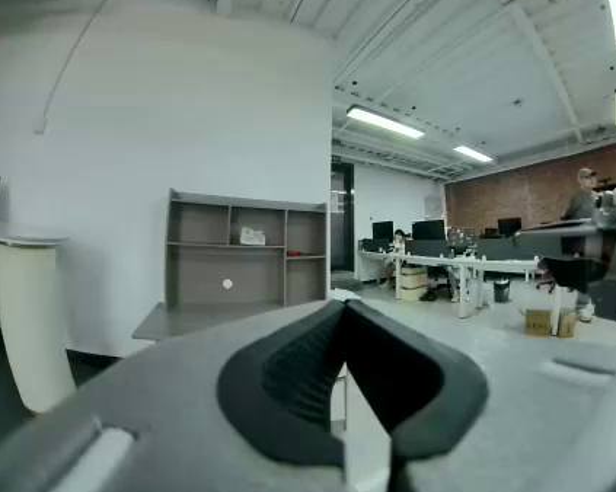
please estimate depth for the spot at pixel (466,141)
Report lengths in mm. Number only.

3230

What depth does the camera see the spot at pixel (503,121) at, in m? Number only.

2.296

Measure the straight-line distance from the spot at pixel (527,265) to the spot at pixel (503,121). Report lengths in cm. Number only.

247.0

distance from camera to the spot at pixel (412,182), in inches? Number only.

192.9

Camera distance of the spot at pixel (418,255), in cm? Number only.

303.0

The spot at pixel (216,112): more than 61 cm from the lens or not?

yep

